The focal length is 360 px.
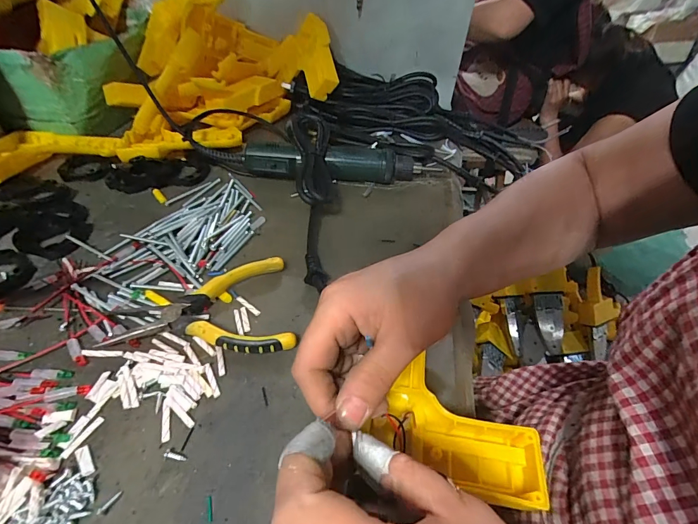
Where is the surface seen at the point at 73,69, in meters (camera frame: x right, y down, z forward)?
(-0.356, -0.248, 0.469)

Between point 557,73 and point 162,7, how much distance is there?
98.8 centimetres

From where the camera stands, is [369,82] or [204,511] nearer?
[204,511]

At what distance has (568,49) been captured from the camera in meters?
0.955

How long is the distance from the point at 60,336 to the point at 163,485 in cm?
16.0

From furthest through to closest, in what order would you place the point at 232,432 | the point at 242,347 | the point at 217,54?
the point at 217,54, the point at 242,347, the point at 232,432

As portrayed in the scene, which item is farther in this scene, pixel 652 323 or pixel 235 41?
pixel 235 41

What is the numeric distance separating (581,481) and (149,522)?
0.873ft

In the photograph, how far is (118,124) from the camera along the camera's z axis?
0.523m

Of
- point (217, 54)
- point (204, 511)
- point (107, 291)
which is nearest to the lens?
point (204, 511)

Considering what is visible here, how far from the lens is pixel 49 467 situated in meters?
0.221

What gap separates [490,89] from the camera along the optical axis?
1009 millimetres

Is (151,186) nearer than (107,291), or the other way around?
(107,291)

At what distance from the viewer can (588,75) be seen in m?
1.025

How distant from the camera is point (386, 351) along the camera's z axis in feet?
0.572

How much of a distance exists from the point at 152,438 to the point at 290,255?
0.630 ft

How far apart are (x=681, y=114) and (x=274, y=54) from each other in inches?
21.87

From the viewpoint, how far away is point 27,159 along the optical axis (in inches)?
17.60

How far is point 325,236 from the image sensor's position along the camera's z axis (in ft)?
1.297

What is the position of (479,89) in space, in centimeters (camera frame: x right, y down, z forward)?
(35.8, -47.4, 100.9)

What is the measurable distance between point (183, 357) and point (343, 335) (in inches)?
6.35

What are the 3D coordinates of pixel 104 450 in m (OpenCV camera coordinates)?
(-0.159, 0.122, 0.233)

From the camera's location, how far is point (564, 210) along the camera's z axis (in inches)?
11.05
